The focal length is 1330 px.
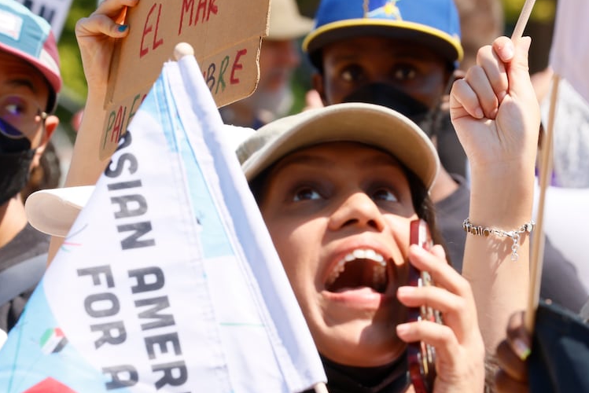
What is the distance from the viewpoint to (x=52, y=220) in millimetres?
2681

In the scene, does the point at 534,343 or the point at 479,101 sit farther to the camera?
the point at 479,101

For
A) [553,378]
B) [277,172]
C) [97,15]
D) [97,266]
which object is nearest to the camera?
[553,378]

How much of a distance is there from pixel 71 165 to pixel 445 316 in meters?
1.27

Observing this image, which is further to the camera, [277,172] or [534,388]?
[277,172]

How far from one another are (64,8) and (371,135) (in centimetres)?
299

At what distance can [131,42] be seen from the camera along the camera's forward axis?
298cm

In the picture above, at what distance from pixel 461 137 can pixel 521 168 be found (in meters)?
0.18

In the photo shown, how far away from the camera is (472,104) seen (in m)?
2.67

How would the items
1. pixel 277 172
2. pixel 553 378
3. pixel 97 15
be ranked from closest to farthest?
pixel 553 378
pixel 277 172
pixel 97 15

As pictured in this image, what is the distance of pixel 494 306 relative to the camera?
2.53m

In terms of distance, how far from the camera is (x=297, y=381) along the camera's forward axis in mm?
2025

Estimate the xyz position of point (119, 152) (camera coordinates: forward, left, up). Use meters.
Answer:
(2.18, 0.28, 0.07)

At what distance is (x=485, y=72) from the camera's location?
2674 mm

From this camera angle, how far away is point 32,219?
9.02ft

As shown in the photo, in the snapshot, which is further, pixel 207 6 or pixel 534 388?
pixel 207 6

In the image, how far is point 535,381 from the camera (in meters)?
1.81

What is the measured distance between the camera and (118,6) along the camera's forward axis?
9.83 ft

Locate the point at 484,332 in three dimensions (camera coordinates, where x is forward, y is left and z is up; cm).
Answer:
(252, -36, -26)

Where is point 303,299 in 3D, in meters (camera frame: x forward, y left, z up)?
(2.29, -0.02, -0.18)

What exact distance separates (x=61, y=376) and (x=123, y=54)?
1.17m

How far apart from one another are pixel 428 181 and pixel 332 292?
391mm

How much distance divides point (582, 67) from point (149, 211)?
2.39 feet
